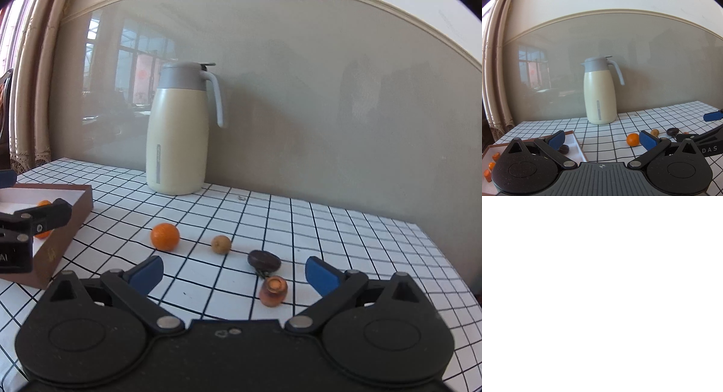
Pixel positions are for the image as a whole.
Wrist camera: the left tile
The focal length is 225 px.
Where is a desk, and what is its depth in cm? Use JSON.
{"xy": [346, 229], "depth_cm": 42.1}
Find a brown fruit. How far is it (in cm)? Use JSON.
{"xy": [221, 244], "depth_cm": 29.8}
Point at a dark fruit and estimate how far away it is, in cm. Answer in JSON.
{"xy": [264, 259], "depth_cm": 27.2}
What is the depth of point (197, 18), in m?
0.417
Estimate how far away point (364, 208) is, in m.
0.520
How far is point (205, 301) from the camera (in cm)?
22.9
